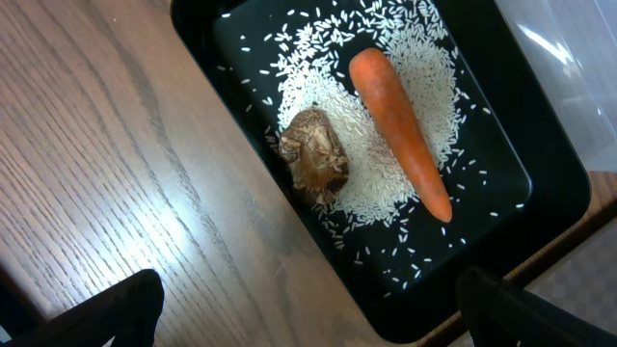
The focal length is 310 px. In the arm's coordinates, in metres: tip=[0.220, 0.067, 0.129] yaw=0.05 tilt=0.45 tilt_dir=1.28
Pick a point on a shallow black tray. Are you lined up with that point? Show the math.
Shallow black tray: pixel (536, 176)
Going straight down, the gripper lands at: (280, 211)
Offset right in the picture ≈ 0.207 m
Offset up in the picture ≈ 0.028 m
Picture right, in the arm's axes = (cos(yaw), sin(yaw)) = (cos(0.05), sin(0.05)) = (0.999, 0.050)
Picture up, in the arm's axes = (-sin(yaw), cos(yaw)) = (-0.050, 0.999)
Move = offset right × picture right + offset up × picture up = 0.207 × (0.999, 0.050) + 0.028 × (-0.050, 0.999) = (0.205, 0.038) m
Goal = tip + move = (0.220, 0.067) + (0.205, 0.038) = (0.425, 0.105) m
Length of the move = √(0.205² + 0.038²) = 0.208 m
Lined up (within 0.02 m)? 0.208 ≥ 0.02, so no
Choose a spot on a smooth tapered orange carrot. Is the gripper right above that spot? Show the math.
Smooth tapered orange carrot: pixel (376, 80)
Going straight down, the gripper lands at: (280, 211)
Offset right in the picture ≈ 0.062 m
Offset up in the picture ≈ 0.093 m
Picture right, in the arm's axes = (cos(yaw), sin(yaw)) = (cos(0.05), sin(0.05)) = (0.999, 0.050)
Picture up, in the arm's axes = (-sin(yaw), cos(yaw)) = (-0.050, 0.999)
Move = offset right × picture right + offset up × picture up = 0.062 × (0.999, 0.050) + 0.093 × (-0.050, 0.999) = (0.057, 0.096) m
Goal = tip + move = (0.220, 0.067) + (0.057, 0.096) = (0.277, 0.163) m
Length of the move = √(0.057² + 0.096²) = 0.112 m
Lined up (within 0.02 m)? 0.112 ≥ 0.02, so no
